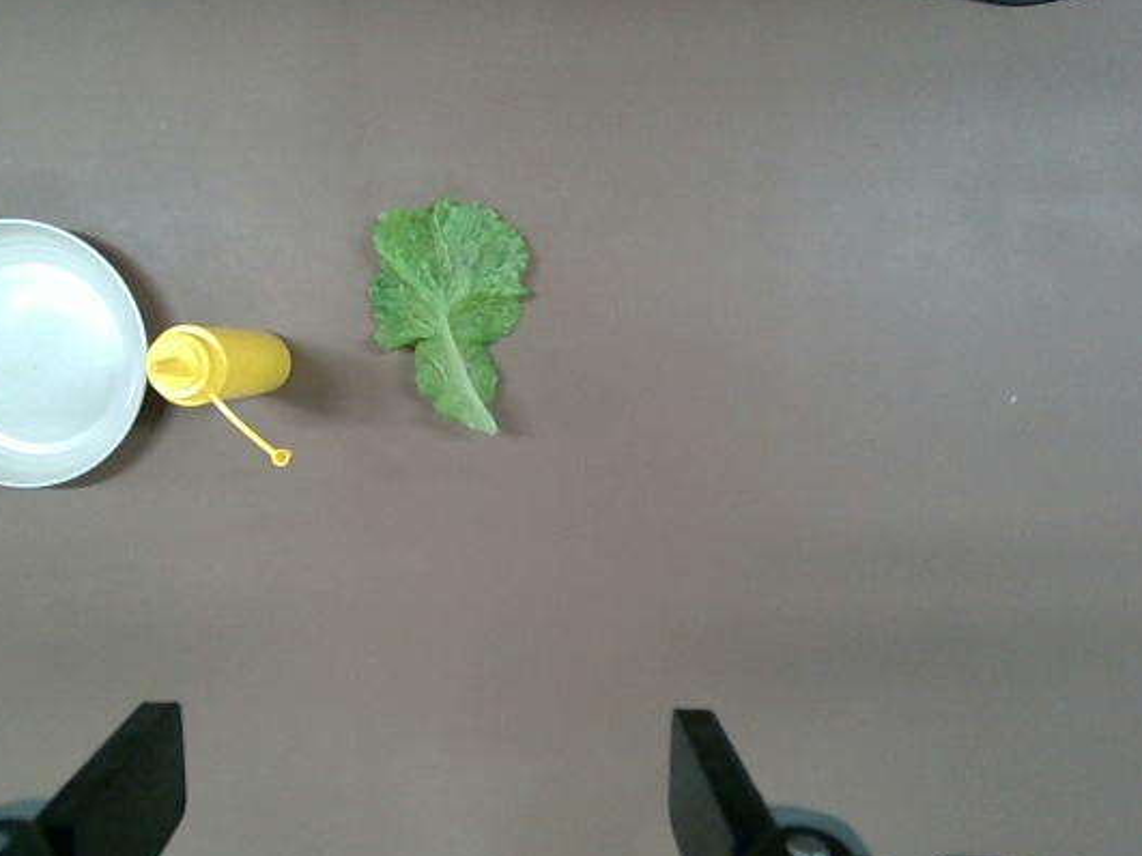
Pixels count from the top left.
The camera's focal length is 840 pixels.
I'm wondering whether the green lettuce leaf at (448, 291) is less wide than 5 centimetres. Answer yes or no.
No.
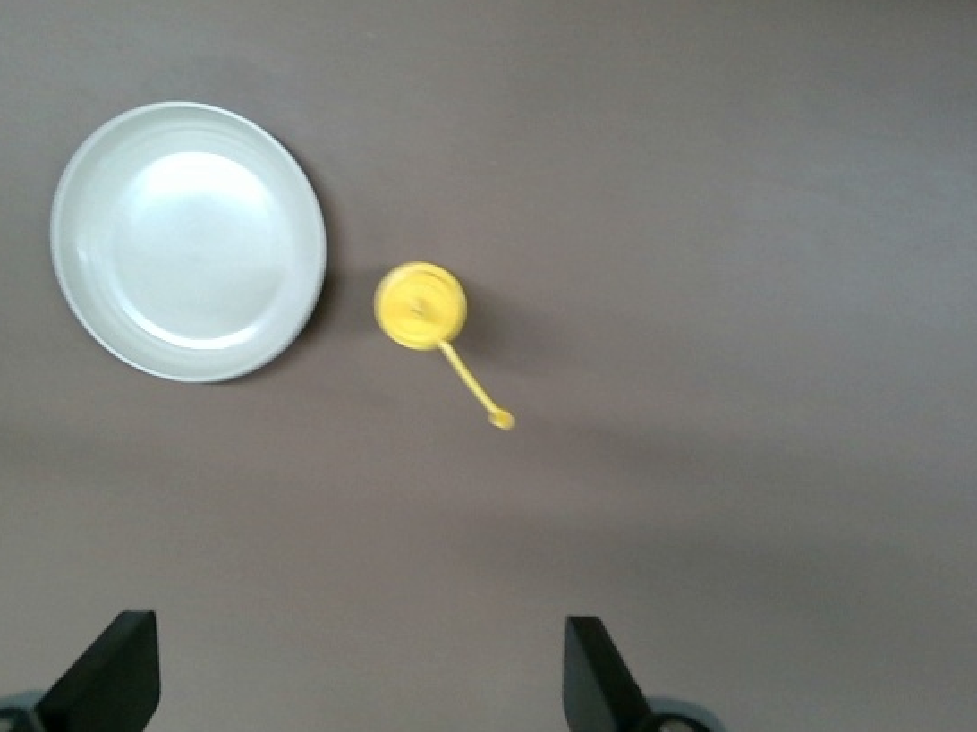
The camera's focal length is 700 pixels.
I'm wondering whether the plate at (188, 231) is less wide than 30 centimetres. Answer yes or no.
Yes.
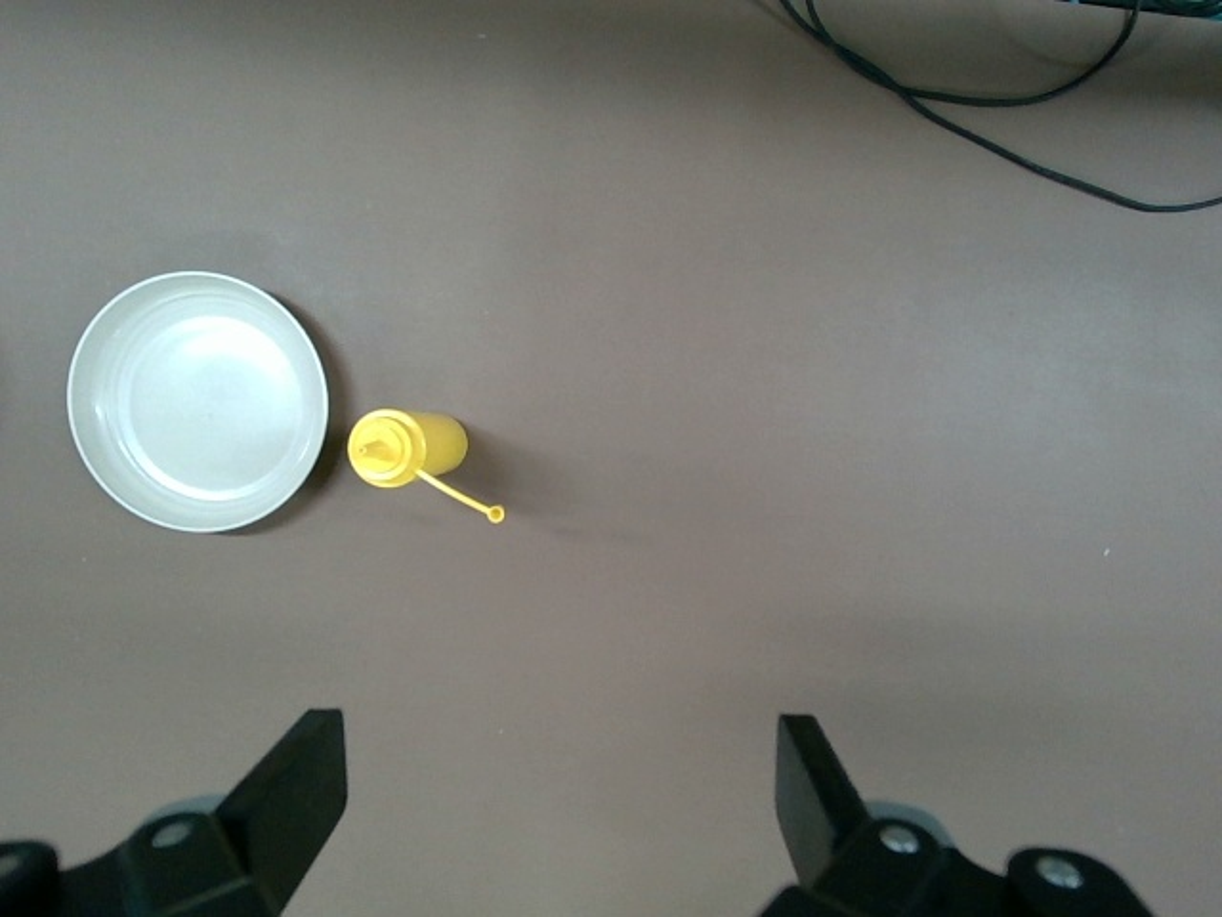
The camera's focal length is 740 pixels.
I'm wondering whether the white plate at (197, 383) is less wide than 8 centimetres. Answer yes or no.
No.
